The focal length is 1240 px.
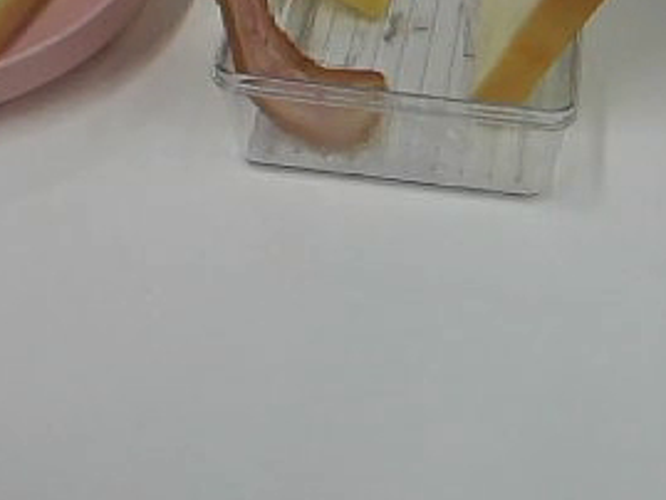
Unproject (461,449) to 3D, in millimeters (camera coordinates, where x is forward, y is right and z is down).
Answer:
(401, 42, 65)

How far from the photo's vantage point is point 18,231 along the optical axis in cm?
46.5

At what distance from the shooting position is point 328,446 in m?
0.403

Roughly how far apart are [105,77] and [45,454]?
0.178 meters

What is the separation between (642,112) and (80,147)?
0.226 m

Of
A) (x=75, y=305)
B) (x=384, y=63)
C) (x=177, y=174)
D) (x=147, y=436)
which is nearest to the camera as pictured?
(x=147, y=436)

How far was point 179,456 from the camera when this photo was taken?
0.402m

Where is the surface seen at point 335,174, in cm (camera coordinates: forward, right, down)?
(48.0, 0.1, -2.9)

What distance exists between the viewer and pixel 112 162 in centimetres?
48.8

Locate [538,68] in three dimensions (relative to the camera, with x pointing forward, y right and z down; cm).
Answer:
(46.6, 7.8, -6.9)

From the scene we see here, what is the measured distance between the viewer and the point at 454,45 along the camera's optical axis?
20.74 inches

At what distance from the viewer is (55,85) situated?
1.691 feet

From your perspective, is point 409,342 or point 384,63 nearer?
point 409,342

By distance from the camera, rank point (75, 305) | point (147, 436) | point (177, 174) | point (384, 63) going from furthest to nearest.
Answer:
point (384, 63), point (177, 174), point (75, 305), point (147, 436)

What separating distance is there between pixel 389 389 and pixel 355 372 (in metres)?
0.014

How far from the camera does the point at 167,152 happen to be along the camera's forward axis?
19.29 inches

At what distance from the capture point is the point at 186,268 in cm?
45.2

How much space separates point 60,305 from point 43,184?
0.060 m

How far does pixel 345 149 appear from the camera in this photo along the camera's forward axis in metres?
0.471

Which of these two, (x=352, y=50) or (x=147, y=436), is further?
(x=352, y=50)

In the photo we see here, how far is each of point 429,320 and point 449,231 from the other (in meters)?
0.043

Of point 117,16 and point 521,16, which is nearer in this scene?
point 521,16

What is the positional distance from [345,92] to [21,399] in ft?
0.506
